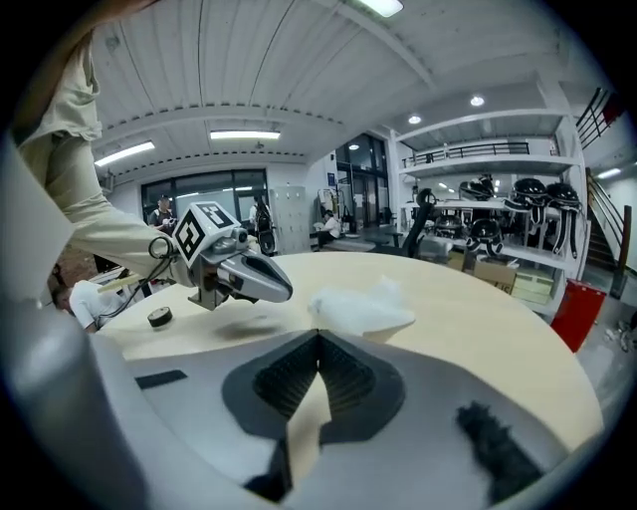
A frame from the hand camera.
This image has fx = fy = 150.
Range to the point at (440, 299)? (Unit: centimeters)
25.5 cm
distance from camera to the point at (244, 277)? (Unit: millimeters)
170 mm
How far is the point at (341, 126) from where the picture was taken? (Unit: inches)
99.8 in
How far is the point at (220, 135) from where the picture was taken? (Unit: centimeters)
177.8 cm
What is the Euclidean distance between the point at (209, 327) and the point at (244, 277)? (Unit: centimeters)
18.4 cm
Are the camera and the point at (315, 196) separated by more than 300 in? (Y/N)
N
